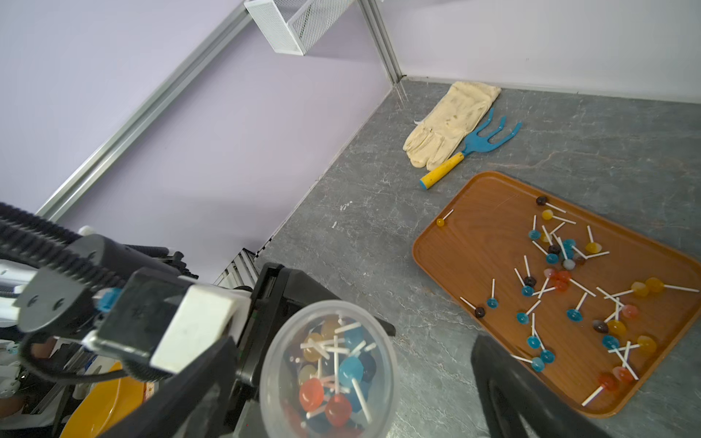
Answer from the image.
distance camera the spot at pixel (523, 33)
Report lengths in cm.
47.9 centimeters

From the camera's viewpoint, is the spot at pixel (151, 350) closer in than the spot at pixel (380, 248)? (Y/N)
Y

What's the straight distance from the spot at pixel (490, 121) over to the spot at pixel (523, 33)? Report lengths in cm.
15.6 centimeters

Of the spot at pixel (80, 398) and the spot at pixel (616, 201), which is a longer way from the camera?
the spot at pixel (80, 398)

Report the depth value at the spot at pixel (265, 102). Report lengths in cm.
62.5 centimeters

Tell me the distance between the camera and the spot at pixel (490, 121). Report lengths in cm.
53.4 centimeters

